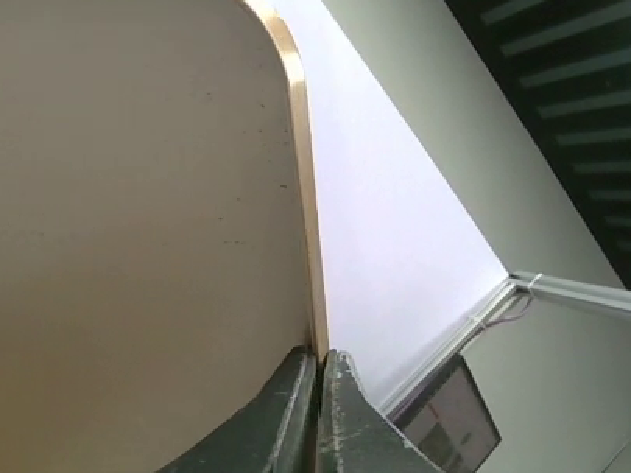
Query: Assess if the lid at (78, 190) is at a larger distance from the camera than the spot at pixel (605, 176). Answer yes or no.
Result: no
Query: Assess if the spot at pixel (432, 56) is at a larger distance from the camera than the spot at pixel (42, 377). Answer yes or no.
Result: yes
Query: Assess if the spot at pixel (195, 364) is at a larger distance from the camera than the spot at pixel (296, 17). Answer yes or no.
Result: no
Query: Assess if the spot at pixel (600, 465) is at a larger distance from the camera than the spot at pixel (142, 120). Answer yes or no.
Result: yes
